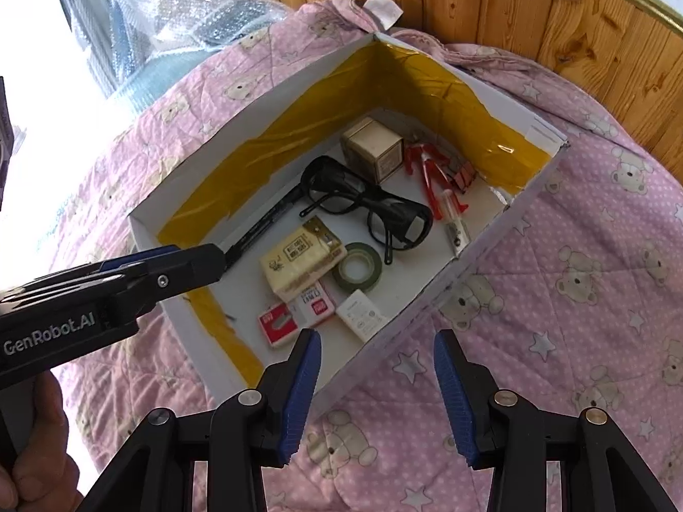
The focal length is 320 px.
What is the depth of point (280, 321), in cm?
27.9
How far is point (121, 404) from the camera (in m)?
0.27
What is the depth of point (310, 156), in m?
0.35
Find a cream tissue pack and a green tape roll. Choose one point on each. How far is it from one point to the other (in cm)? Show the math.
Cream tissue pack: pixel (299, 259), depth ≈ 27.6 cm
Green tape roll: pixel (358, 267), depth ≈ 30.2 cm
Gap across the image ≈ 5.2 cm
Depth gap = 30.2 - 27.6 = 2.6 cm
Total distance = sqrt(gap across the image^2 + depth gap^2) = sqrt(5.2^2 + 2.6^2) = 5.8 cm
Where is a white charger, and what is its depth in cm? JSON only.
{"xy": [360, 316], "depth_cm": 26.9}
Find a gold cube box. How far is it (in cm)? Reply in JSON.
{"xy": [373, 149], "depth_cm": 30.0}
